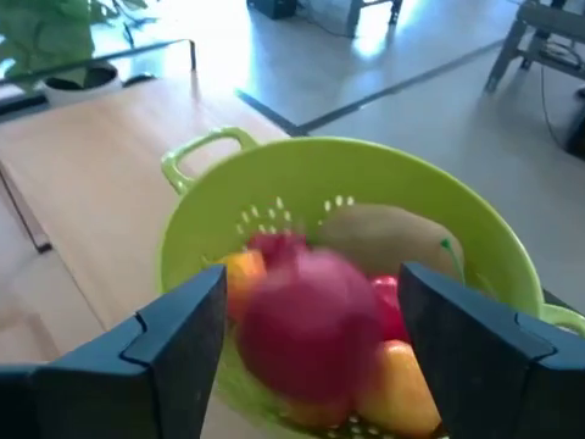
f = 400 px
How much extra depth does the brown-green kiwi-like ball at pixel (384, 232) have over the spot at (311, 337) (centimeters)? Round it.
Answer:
About 6 centimetres
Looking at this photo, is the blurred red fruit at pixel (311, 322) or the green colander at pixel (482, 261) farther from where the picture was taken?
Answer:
The green colander
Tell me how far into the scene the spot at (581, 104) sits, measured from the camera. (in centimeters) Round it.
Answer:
About 261 centimetres
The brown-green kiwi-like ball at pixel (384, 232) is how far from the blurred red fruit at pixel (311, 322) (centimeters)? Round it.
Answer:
About 7 centimetres
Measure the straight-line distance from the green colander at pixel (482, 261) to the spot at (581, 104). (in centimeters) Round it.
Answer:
About 313 centimetres
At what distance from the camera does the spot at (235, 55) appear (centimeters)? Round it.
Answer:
About 275 centimetres
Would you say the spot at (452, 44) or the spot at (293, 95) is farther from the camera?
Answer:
The spot at (452, 44)
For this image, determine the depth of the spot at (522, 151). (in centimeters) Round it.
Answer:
About 221 centimetres
